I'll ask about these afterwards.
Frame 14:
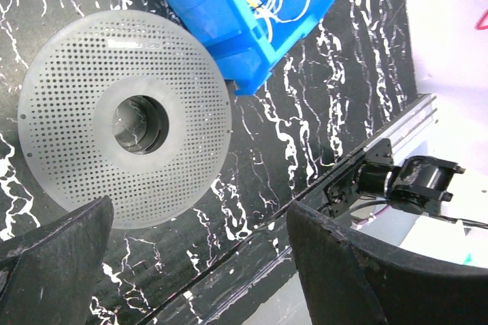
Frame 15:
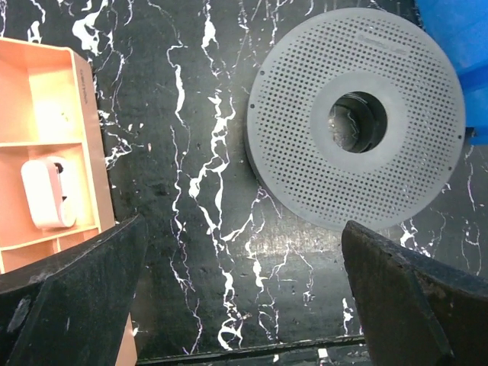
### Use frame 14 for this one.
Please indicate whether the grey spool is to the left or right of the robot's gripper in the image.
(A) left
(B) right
A

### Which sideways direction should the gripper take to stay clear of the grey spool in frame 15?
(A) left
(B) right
A

